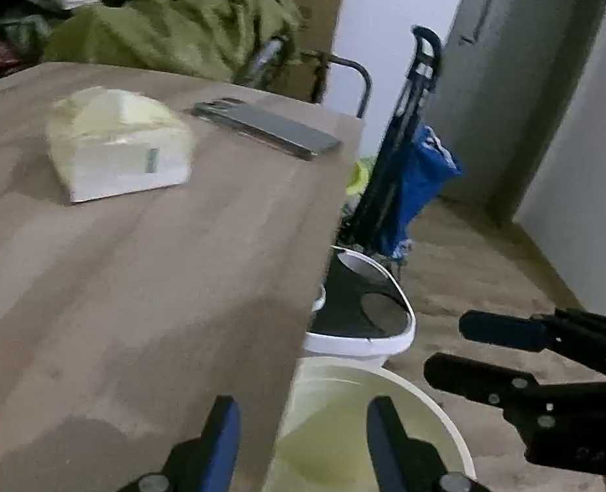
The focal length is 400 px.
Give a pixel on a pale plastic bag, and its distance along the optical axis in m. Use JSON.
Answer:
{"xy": [120, 143], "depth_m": 0.248}

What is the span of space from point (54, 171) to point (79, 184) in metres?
0.067

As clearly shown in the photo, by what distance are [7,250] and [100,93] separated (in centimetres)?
14.4

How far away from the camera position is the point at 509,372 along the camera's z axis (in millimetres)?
160

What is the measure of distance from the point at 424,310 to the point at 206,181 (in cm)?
131.8

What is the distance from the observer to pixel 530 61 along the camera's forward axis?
6.799 feet

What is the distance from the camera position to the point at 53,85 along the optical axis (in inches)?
18.72

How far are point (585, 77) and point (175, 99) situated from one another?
2588mm

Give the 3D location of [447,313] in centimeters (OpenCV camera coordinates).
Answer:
(57.7, 25.7, 150.9)

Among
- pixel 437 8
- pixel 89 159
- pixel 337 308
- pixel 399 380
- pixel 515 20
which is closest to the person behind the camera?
pixel 89 159

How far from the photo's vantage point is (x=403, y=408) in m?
0.366

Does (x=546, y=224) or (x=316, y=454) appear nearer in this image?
(x=316, y=454)

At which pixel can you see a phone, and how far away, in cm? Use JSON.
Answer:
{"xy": [267, 127], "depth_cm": 41.8}

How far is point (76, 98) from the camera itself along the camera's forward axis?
0.918 feet

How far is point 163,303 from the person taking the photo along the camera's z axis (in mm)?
199

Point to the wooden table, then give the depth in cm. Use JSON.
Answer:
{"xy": [78, 329], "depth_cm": 17.0}

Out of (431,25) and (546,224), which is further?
(546,224)

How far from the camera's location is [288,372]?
185mm

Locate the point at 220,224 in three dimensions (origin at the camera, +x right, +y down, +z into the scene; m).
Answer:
(-0.056, -0.015, 0.269)

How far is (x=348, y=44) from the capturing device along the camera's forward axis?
5.843 ft
